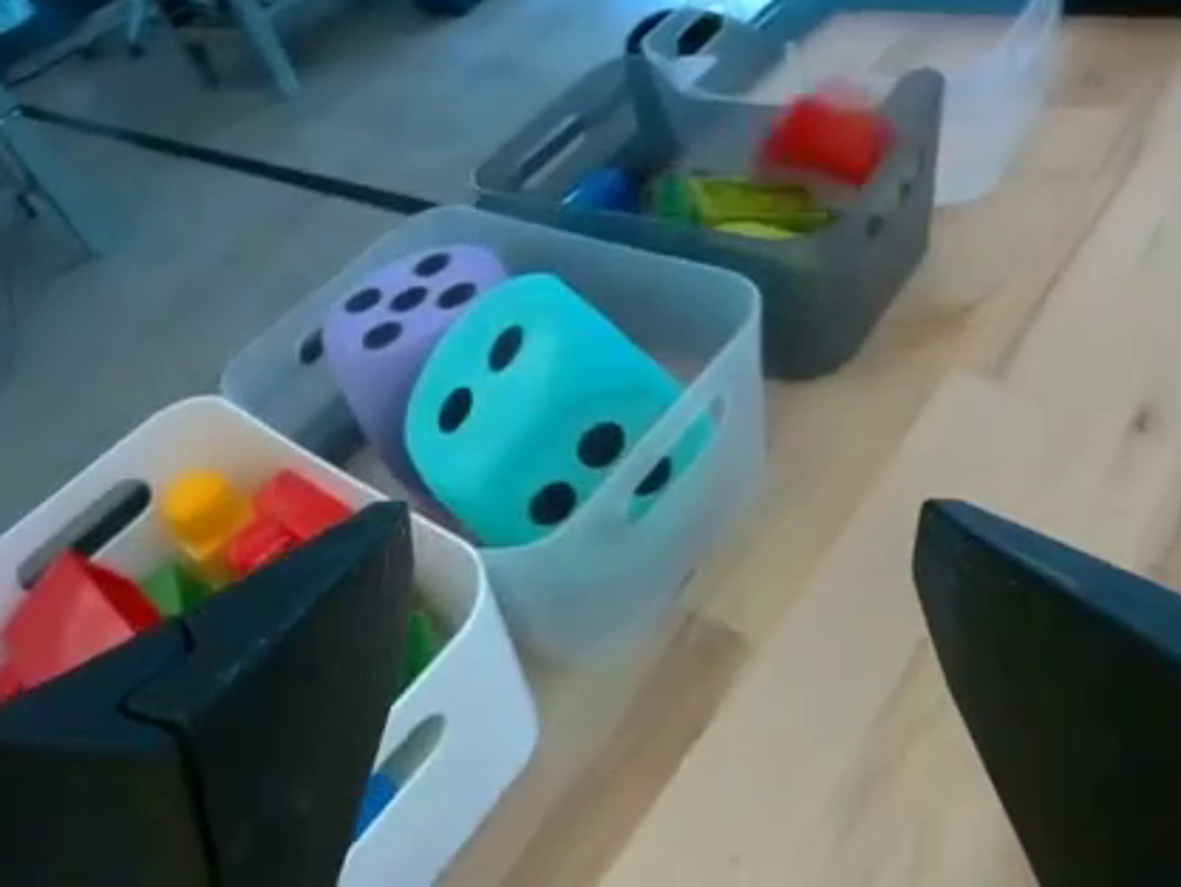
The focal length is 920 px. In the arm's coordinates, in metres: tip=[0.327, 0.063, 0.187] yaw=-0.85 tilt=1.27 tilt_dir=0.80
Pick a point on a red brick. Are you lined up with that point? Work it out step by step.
Red brick: at (828, 137)
Where the gripper would land if it went straight down: below the picture
Gap right in the picture ~ 0.070 m
Gap up in the picture ~ 0.322 m
Picture right, in the arm's axes = (cos(yaw), sin(yaw)) = (cos(-0.85), sin(-0.85)) = (0.660, -0.751)
Picture up, in the arm's axes = (-sin(yaw), cos(yaw)) = (0.751, 0.660)
Move = gap right * picture right + gap up * picture up = 0.070 * (0.660, -0.751) + 0.322 * (0.751, 0.660) = (0.288, 0.160) m
Goal = tip + move = (0.327, 0.063) + (0.288, 0.160) = (0.615, 0.223) m
Length of the move = sqrt(0.288**2 + 0.160**2) = 0.329 m
Lined up (within 0.02 m)? 0.329 >= 0.02, so no
